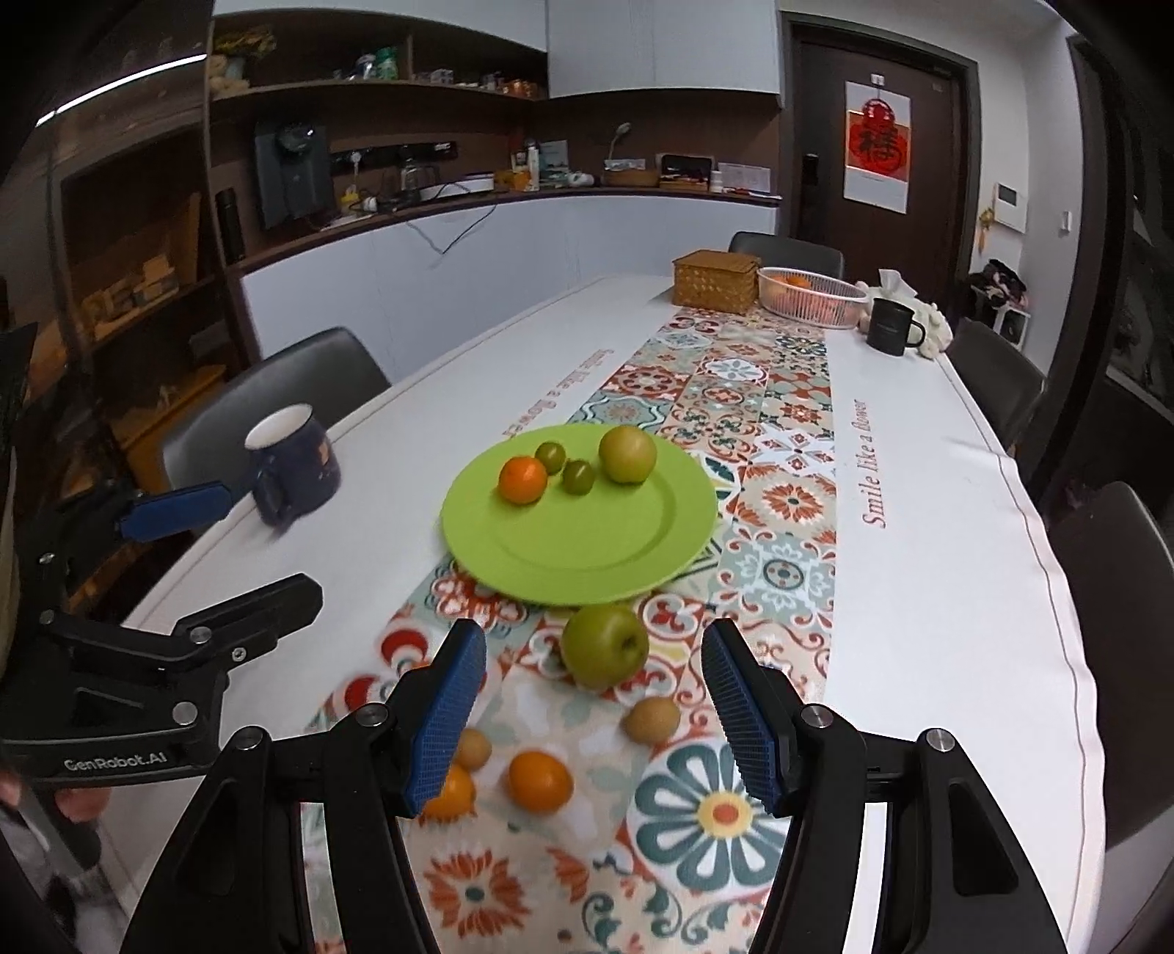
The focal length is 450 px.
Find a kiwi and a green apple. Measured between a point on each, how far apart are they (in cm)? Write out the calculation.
Kiwi: at (651, 719), depth ≈ 21.4 cm
Green apple: at (604, 643), depth ≈ 22.8 cm
Offset in the image plane ≈ 4.6 cm
Depth offset = 22.8 − 21.4 = 1.4 cm
Total distance = √(offset in the image plane² + depth offset²) = √(4.6² + 1.4²) = 4.8 cm
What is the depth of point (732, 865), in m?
0.165
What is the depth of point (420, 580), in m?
0.320
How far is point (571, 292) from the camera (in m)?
0.964
